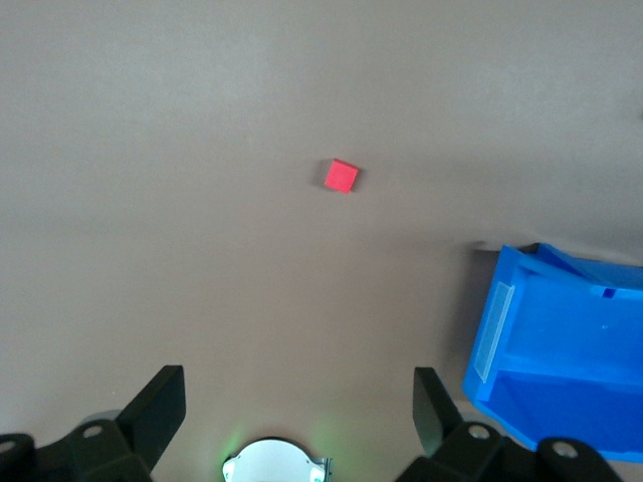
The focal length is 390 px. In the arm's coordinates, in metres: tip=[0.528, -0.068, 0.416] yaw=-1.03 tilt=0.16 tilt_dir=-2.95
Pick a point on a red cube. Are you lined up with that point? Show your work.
Red cube: at (343, 175)
Where the gripper would land: (333, 219)
Gap right in the picture ~ 0.015 m
Gap up in the picture ~ 0.066 m
Picture right, in the arm's axes = (cos(yaw), sin(yaw)) = (cos(-1.03), sin(-1.03)) = (0.515, -0.857)
Picture up, in the arm's axes = (-sin(yaw), cos(yaw)) = (0.857, 0.515)
Move = gap right * picture right + gap up * picture up = 0.015 * (0.515, -0.857) + 0.066 * (0.857, 0.515) = (0.064, 0.021) m
Goal = tip + move = (0.528, -0.068) + (0.064, 0.021) = (0.592, -0.047) m
Distance to move = sqrt(0.064**2 + 0.021**2) = 0.067 m
Lined up (within 0.02 m)? 0.067 >= 0.02, so no
